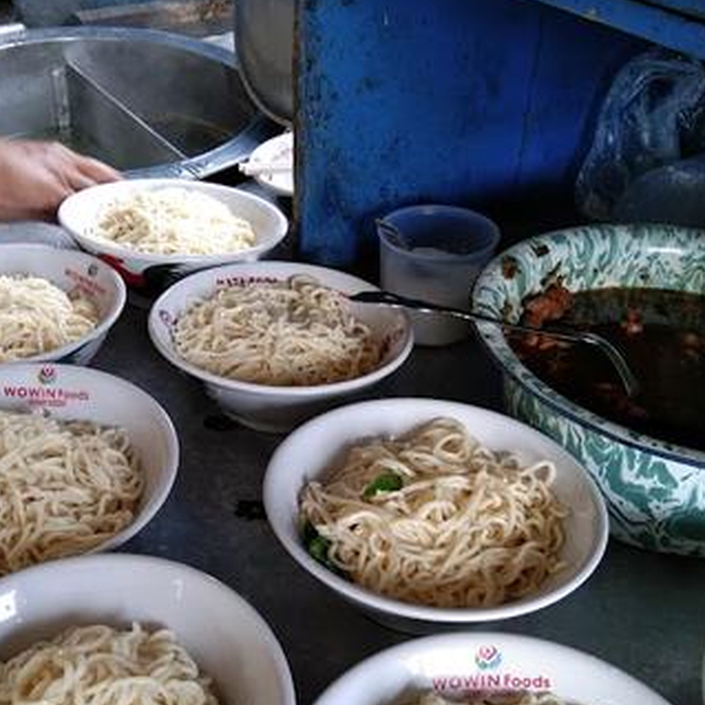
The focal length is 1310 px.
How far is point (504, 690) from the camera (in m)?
0.579
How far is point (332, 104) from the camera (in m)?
0.818
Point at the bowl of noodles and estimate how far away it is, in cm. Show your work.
Location: (436, 511)
Opposite edges: (264, 485), (604, 542)
Apparent span = √((604 − 264)² + (542 − 485)²) = 345 px
Physical span ≈ 17.2 cm
Distance = focal length × physical span / apparent span = 1310 × 17.2 / 345 = 65.3 cm
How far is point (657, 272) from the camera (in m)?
0.748
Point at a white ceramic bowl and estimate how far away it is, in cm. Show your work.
Location: (405, 418)
Opposite edges: (268, 467), (604, 533)
Apparent span = √((604 − 268)² + (533 − 467)²) = 342 px
Physical span ≈ 17.5 cm
Distance = focal length × physical span / apparent span = 1310 × 17.5 / 342 = 67.0 cm
